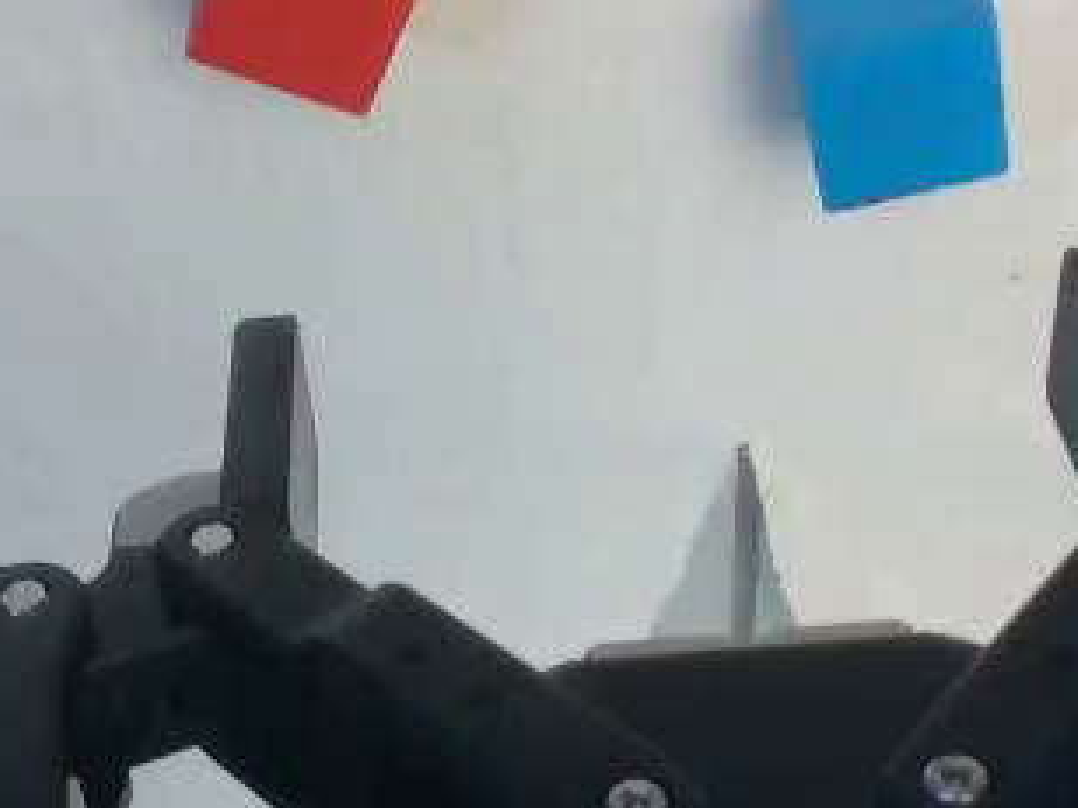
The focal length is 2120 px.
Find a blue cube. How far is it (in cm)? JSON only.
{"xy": [890, 19], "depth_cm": 54.0}
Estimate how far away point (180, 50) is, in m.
0.59
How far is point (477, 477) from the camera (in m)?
0.71
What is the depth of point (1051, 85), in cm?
59.8
